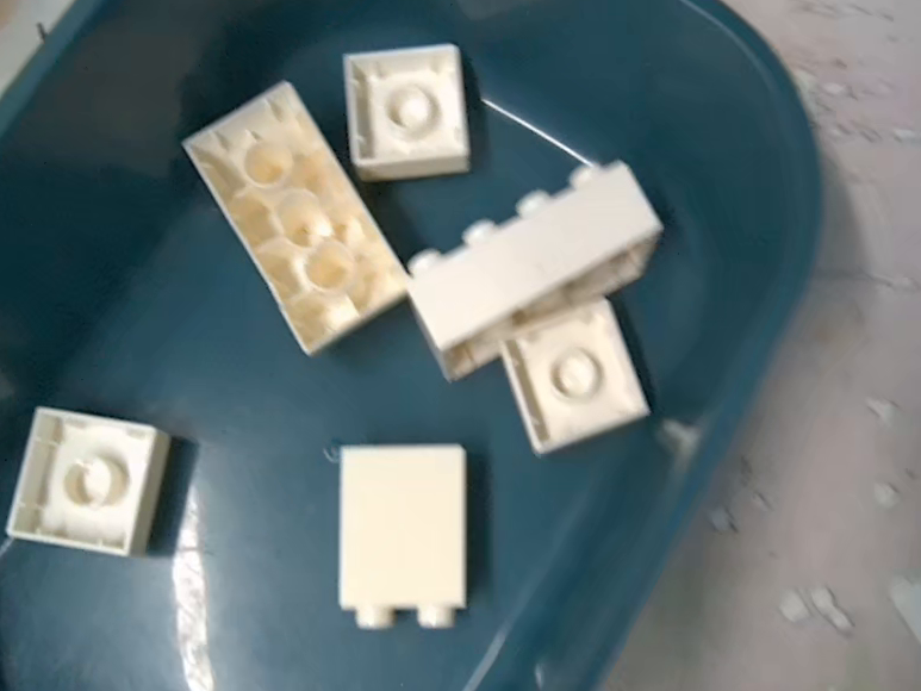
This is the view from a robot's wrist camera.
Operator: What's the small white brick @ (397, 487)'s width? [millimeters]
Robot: 32 millimeters.
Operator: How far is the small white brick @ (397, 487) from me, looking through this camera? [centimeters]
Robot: 20.7 centimeters.
